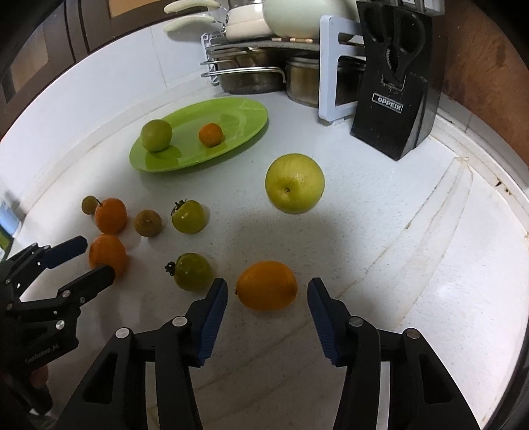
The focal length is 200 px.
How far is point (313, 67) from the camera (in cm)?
24.5
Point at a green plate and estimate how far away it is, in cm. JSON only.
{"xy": [241, 118], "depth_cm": 28.6}
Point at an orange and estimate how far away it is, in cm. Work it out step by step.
Location: (267, 285)
Endpoints: (236, 285), (297, 285)
Size in pixels = 297 - 236 = 61 px
Actual size ≈ 3.7 cm
Distance from the camera = focal length × actual size / size in pixels = 200 × 3.7 / 61 = 12.1 cm
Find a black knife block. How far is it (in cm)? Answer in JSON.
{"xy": [393, 117], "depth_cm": 18.4}
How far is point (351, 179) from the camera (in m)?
0.201
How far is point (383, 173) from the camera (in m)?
0.204
